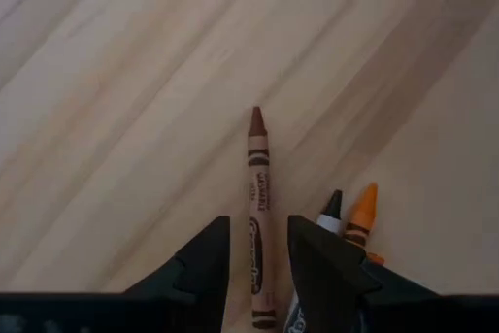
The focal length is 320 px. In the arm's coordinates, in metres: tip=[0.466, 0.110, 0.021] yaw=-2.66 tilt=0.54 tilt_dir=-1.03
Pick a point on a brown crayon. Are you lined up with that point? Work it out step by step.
Brown crayon: at (258, 184)
Where the gripper would land: (263, 233)
Gap right in the picture ≈ -0.001 m
Gap up in the picture ≈ 0.019 m
Picture right, in the arm's axes = (cos(yaw), sin(yaw)) = (cos(-2.66), sin(-2.66)) = (-0.886, -0.463)
Picture up, in the arm's axes = (-sin(yaw), cos(yaw)) = (0.463, -0.886)
Move = gap right × picture right + gap up × picture up = -0.001 × (-0.886, -0.463) + 0.019 × (0.463, -0.886) = (0.010, -0.016) m
Goal = tip + move = (0.466, 0.110) + (0.010, -0.016) = (0.476, 0.094) m
Length of the move = √(0.010² + (-0.016)²) = 0.019 m
Lined up (within 0.02 m)? 0.019 < 0.02, so yes
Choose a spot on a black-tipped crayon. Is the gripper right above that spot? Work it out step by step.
Black-tipped crayon: at (330, 208)
Where the gripper would land: (263, 233)
Gap right in the picture ≈ 0.026 m
Gap up in the picture ≈ 0.009 m
Picture right, in the arm's axes = (cos(yaw), sin(yaw)) = (cos(-2.66), sin(-2.66)) = (-0.886, -0.463)
Picture up, in the arm's axes = (-sin(yaw), cos(yaw)) = (0.463, -0.886)
Move = gap right × picture right + gap up × picture up = 0.026 × (-0.886, -0.463) + 0.009 × (0.463, -0.886) = (-0.019, -0.020) m
Goal = tip + move = (0.466, 0.110) + (-0.019, -0.020) = (0.447, 0.090) m
Length of the move = √((-0.019)² + (-0.020)²) = 0.028 m
Lined up (within 0.02 m)? 0.028 ≥ 0.02, so no
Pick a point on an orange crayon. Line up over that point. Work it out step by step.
Orange crayon: at (362, 206)
Where the gripper would land: (263, 233)
Gap right in the picture ≈ 0.038 m
Gap up in the picture ≈ 0.010 m
Picture right, in the arm's axes = (cos(yaw), sin(yaw)) = (cos(-2.66), sin(-2.66)) = (-0.886, -0.463)
Picture up, in the arm's axes = (-sin(yaw), cos(yaw)) = (0.463, -0.886)
Move = gap right × picture right + gap up × picture up = 0.038 × (-0.886, -0.463) + 0.010 × (0.463, -0.886) = (-0.029, -0.026) m
Goal = tip + move = (0.466, 0.110) + (-0.029, -0.026) = (0.437, 0.084) m
Length of the move = √((-0.029)² + (-0.026)²) = 0.039 m
Lined up before the move (within 0.02 m)? 0.039 ≥ 0.02, so no
